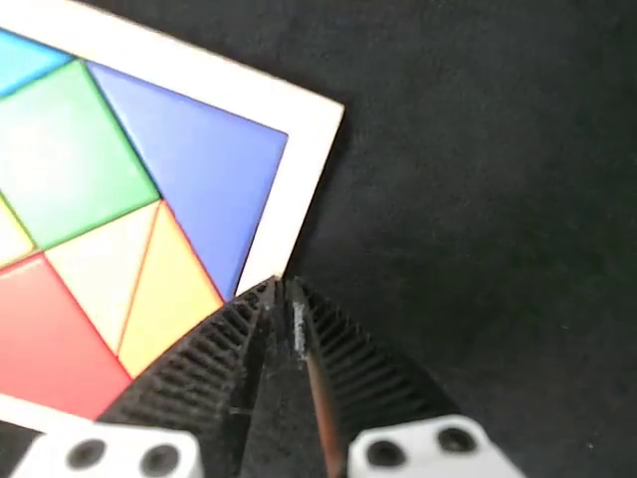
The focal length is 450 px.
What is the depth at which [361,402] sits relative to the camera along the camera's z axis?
0.087 m

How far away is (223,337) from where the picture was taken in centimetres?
10.5

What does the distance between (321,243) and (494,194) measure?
0.048 meters

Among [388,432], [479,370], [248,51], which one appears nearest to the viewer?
[388,432]

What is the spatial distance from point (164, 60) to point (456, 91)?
7.1cm

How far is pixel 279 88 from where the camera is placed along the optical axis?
110mm

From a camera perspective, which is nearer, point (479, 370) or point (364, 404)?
point (364, 404)

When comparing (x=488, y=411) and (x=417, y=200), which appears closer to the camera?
(x=417, y=200)

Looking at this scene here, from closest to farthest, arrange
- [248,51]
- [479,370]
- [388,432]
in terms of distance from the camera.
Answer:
1. [388,432]
2. [248,51]
3. [479,370]

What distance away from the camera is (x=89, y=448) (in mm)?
76

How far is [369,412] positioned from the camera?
0.085 m

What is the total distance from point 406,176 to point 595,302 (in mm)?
68

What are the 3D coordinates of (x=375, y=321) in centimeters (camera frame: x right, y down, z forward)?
(1.8, 2.6, 13.2)

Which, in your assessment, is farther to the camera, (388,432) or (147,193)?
(147,193)

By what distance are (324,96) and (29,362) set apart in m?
0.115

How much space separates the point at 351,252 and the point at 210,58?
0.061 meters

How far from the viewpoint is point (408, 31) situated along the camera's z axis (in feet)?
0.354

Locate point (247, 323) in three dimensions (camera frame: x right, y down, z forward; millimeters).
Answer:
(-16, 22, 111)

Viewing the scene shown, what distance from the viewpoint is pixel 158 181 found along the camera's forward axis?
0.117m

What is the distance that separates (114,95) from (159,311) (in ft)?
0.192

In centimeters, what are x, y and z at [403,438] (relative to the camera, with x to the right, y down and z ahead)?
(1.5, 3.5, 7.7)

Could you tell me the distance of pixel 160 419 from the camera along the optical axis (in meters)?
0.083

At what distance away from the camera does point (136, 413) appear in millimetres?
85
